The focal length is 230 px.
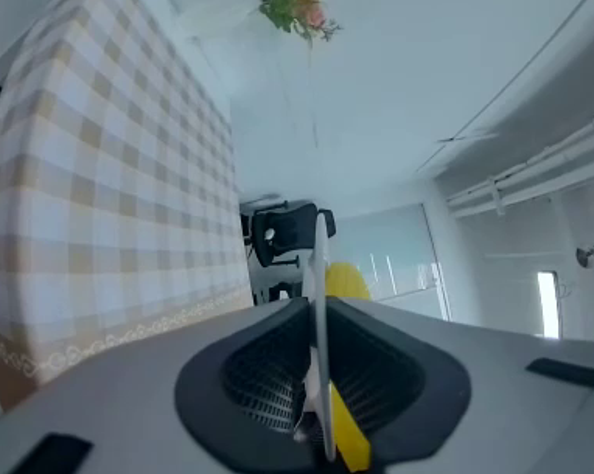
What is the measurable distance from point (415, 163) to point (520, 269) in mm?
1932

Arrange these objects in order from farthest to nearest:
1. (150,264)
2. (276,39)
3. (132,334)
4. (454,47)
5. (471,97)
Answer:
(471,97)
(454,47)
(276,39)
(150,264)
(132,334)

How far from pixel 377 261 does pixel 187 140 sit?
8.587ft

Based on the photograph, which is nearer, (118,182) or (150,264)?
(118,182)

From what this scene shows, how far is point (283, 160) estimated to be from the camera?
134.5 cm

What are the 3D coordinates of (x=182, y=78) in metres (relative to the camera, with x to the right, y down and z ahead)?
(-0.264, -0.339, 0.415)

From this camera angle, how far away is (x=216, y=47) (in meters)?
0.478

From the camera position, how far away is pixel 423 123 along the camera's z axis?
3.711ft

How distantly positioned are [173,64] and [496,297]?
149.09 inches

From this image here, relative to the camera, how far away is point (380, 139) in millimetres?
1250

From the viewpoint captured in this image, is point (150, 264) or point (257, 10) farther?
point (257, 10)

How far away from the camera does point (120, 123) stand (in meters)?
0.254

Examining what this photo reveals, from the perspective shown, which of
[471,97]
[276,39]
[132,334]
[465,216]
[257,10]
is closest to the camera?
[132,334]

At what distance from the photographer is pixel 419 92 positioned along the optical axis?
81.8cm

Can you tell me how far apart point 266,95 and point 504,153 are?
2.854 m

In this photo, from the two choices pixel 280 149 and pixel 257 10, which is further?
pixel 280 149

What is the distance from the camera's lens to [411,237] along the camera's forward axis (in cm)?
269.5

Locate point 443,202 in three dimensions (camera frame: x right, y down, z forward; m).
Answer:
(1.858, -0.372, 2.617)

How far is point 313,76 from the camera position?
0.653m

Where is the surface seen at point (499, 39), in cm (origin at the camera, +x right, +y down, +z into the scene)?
(77.5, -70.5, 48.8)

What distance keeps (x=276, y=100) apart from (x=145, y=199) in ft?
2.108

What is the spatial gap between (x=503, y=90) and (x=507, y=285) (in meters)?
2.656

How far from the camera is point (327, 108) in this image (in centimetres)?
84.7
